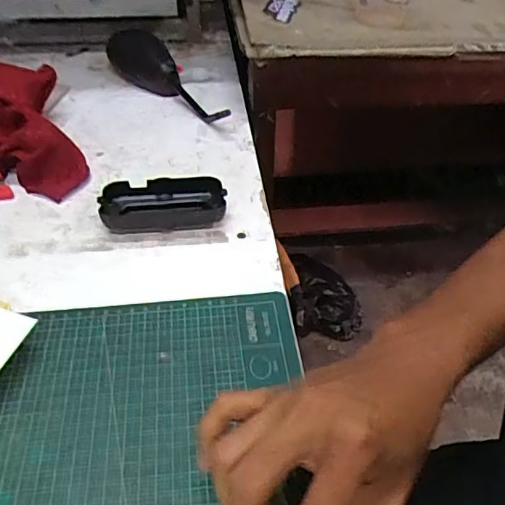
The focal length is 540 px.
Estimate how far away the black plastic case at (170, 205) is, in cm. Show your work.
Opposite edges: (98, 208), (225, 201)
Actual size ≈ 11.9 cm
Size in the image = sqrt((225 - 98)^2 + (208 - 201)^2) = 127 px
Depth = focal length * actual size / size in the image = 540 * 11.9 / 127 = 50.6 cm
